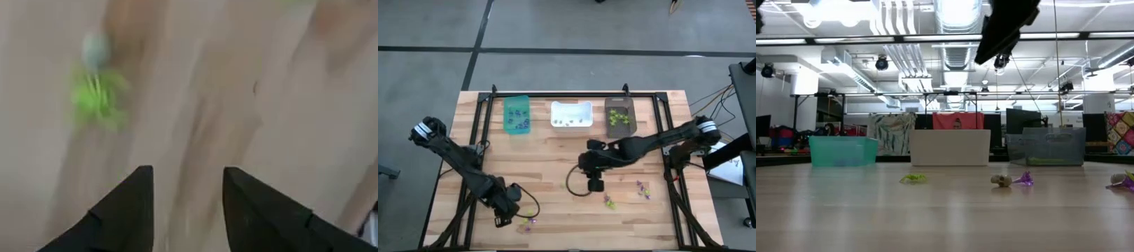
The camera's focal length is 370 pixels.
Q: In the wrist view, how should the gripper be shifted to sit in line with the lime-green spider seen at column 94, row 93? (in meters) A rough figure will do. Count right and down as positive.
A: -0.04, -0.01
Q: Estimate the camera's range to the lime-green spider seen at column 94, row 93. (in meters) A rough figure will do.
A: 0.16
